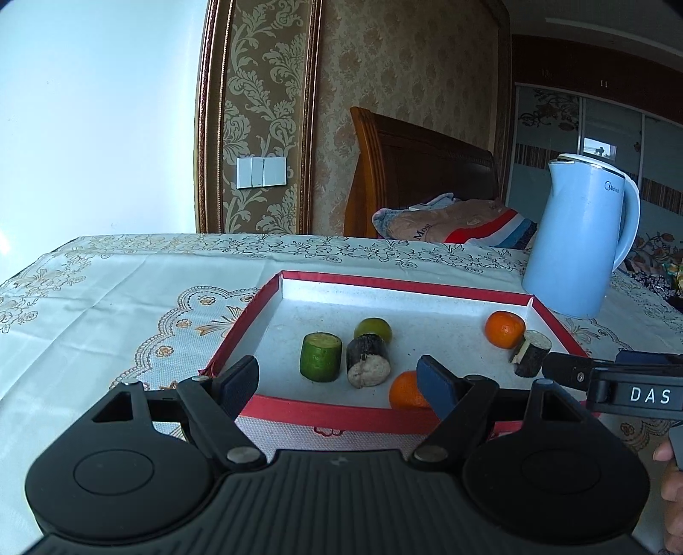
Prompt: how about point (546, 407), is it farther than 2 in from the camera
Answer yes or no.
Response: yes

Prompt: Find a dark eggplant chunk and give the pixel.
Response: (368, 361)

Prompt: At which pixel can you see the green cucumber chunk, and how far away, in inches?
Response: (321, 357), 9 in

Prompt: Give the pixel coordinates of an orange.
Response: (406, 391)

